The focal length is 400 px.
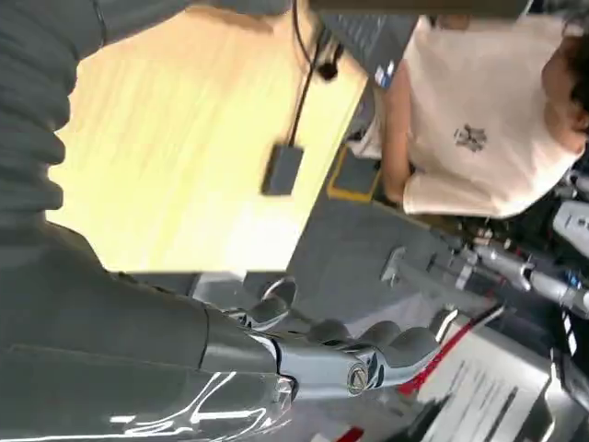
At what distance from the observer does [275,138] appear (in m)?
0.52

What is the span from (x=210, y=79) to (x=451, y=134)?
0.62 m

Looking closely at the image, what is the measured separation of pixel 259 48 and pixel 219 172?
0.14 meters

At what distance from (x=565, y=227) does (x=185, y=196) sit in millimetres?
1776

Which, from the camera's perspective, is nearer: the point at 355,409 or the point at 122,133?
the point at 122,133

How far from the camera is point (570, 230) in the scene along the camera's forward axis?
1.63m

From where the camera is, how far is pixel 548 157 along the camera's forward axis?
76.3 centimetres

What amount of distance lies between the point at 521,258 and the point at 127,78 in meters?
1.86

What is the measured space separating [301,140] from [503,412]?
6.70 metres

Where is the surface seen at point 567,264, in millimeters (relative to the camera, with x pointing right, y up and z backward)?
(1225, -196, -1669)

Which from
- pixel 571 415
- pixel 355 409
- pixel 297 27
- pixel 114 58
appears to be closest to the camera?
pixel 114 58

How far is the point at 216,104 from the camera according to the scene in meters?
0.43

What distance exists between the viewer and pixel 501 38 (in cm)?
77.0

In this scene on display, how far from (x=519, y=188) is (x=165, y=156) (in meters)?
0.73

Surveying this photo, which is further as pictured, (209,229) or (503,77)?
(503,77)

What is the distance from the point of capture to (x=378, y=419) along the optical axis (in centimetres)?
124.4

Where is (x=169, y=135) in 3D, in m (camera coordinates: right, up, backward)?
(-0.120, 0.083, -0.399)

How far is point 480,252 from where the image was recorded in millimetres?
1837

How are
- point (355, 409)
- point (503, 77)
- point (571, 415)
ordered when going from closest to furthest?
1. point (503, 77)
2. point (355, 409)
3. point (571, 415)

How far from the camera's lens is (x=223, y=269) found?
1.763ft

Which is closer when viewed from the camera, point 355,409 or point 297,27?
point 297,27

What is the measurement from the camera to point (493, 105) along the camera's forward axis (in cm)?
79.2

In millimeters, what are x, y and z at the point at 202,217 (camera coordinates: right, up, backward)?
(-104, 4, -473)
